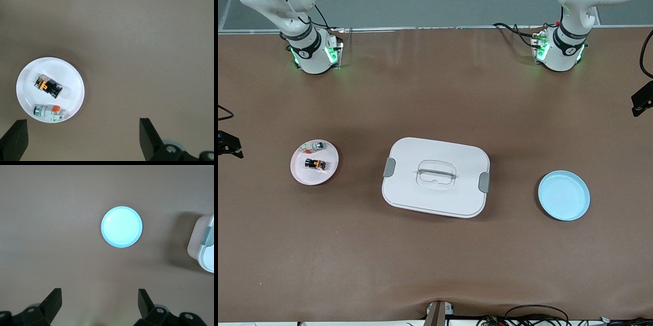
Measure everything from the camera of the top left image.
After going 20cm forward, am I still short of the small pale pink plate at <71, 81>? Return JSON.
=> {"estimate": true}
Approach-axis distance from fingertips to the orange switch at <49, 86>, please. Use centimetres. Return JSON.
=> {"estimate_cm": 32.3}
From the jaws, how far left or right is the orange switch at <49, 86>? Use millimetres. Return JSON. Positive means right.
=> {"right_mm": -106}
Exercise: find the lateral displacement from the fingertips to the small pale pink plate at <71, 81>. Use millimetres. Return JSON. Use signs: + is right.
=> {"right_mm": -52}
